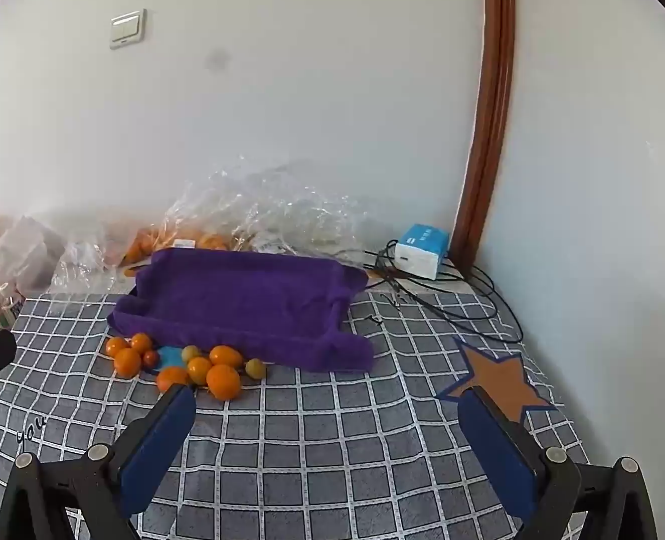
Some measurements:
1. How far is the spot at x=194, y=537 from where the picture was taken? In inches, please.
6.9 inches.
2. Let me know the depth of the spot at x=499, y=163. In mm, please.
603 millimetres.
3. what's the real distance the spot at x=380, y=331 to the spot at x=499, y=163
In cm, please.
48.8 centimetres.
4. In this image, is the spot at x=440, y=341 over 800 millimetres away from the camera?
Nope.
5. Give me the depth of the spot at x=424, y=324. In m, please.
0.469 metres.
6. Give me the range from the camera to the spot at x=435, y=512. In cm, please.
21.4 centimetres.
